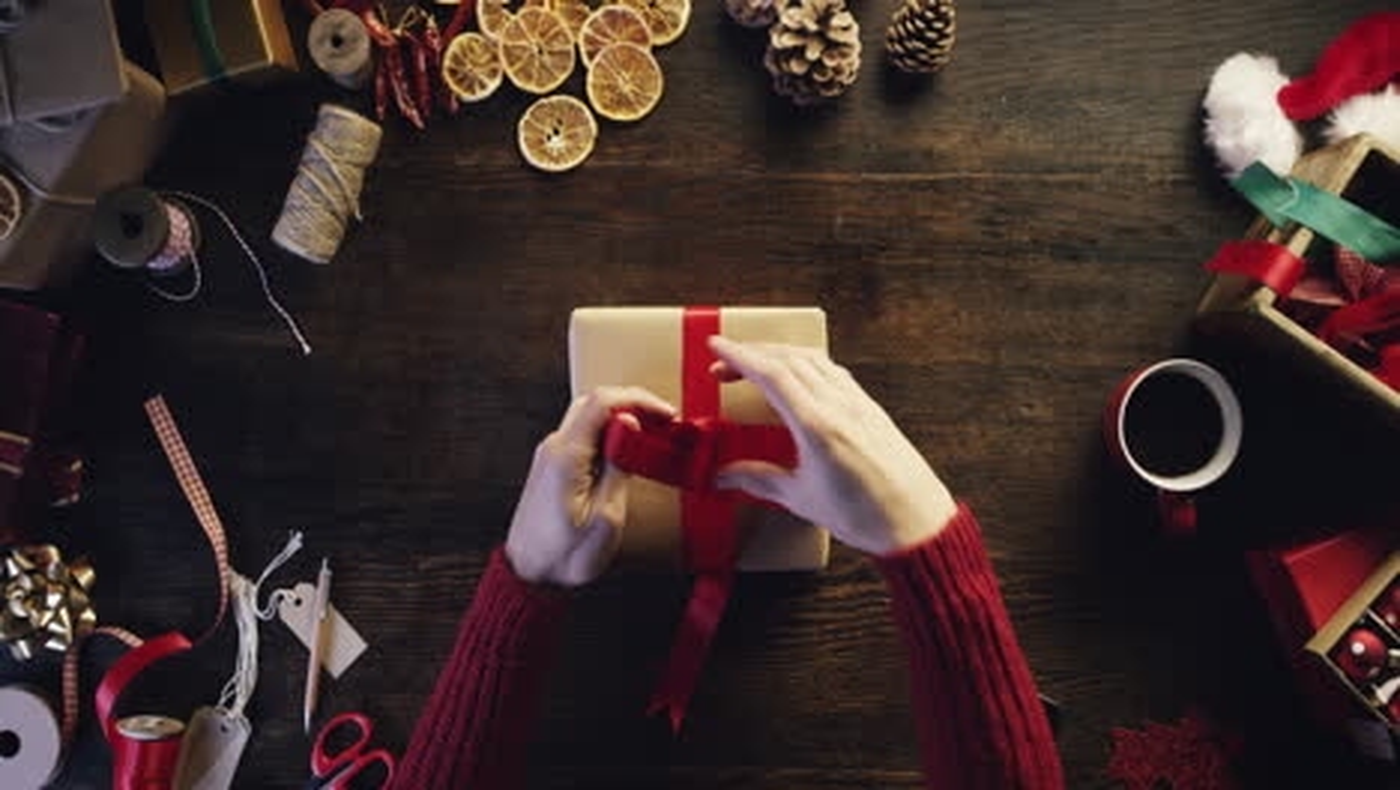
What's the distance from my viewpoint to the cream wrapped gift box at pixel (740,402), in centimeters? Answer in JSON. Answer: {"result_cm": 59.3}
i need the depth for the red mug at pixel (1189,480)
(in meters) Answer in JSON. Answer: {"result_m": 0.629}
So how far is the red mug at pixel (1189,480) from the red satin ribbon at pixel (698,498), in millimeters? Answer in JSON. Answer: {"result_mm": 324}
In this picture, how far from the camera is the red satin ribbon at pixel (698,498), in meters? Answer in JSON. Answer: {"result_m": 0.589}
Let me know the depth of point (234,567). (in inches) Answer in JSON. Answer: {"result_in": 26.4}
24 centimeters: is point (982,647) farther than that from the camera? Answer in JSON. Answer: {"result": true}
